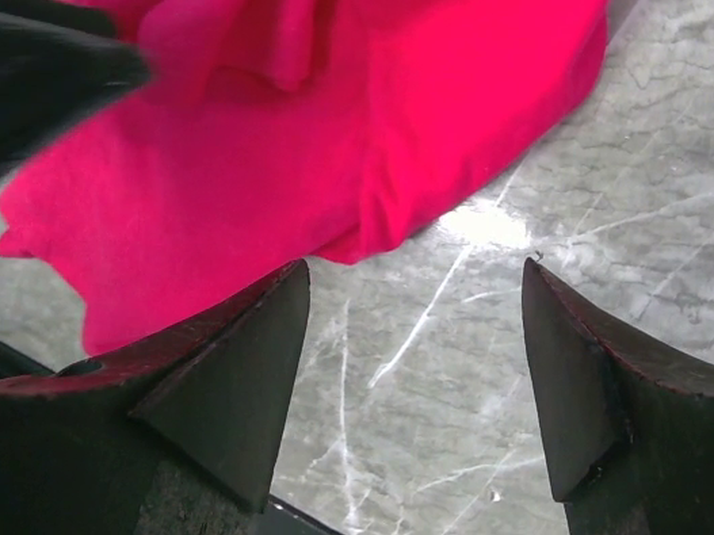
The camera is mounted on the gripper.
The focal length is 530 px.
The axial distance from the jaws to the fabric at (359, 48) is 11.9 centimeters.
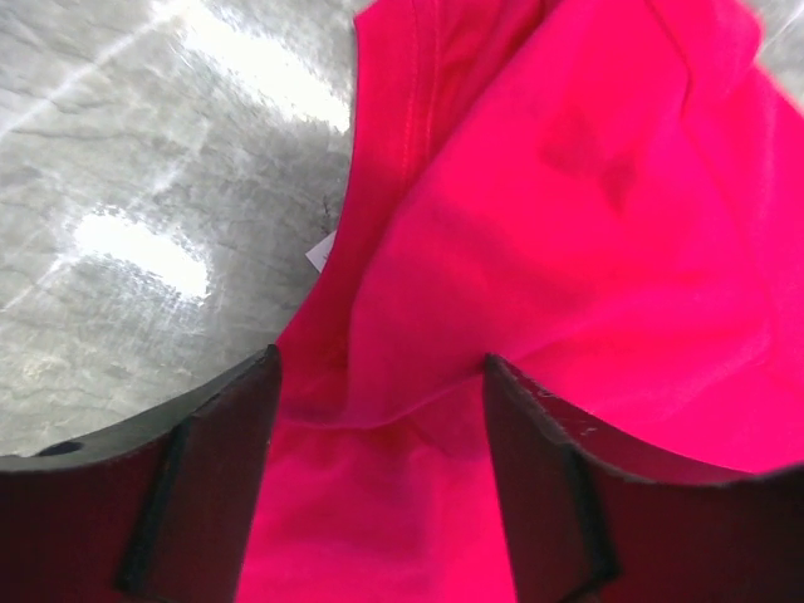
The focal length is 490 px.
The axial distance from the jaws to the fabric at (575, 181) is 6.6 centimeters.
